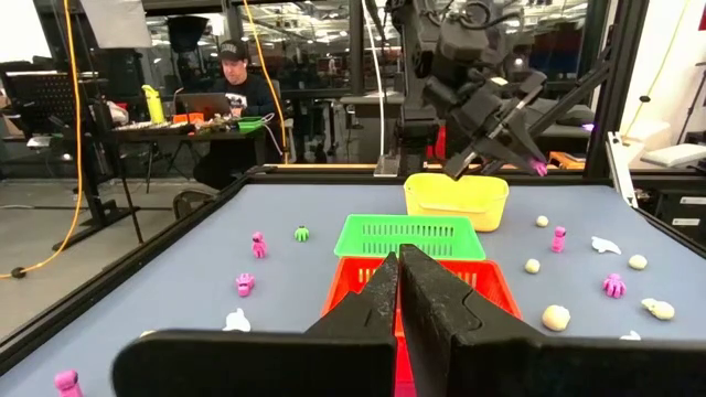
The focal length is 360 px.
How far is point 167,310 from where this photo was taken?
38.4 centimetres

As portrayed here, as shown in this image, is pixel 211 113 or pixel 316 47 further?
pixel 316 47

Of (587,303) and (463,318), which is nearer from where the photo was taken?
(463,318)

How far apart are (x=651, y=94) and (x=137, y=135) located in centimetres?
391.3

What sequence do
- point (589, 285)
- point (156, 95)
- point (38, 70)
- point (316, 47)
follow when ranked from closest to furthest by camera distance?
point (589, 285) < point (38, 70) < point (156, 95) < point (316, 47)

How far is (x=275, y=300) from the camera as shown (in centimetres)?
39.6

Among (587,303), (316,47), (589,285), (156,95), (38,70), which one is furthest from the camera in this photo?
(316,47)

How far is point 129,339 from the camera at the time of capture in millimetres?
343

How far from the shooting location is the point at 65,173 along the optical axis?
3.547 meters

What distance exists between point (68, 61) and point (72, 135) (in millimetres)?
413

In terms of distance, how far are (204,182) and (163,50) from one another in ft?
5.710

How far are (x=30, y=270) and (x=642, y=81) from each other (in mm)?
4702

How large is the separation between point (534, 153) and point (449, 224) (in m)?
0.154

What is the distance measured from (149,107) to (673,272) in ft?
8.718

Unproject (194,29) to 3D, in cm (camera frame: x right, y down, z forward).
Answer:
(-155.1, -166.1, 340.0)

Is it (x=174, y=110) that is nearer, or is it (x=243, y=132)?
(x=243, y=132)

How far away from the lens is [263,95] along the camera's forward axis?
252.6 centimetres

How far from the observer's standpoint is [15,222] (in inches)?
115.59

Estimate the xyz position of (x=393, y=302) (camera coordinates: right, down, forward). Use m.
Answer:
(0.007, 0.019, 0.069)

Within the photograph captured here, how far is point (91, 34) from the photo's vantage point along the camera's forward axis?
119.98 inches

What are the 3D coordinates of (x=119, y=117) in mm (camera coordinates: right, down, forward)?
(-1533, -550, 2293)

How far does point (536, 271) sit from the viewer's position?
1.400ft

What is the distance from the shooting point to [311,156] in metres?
3.435
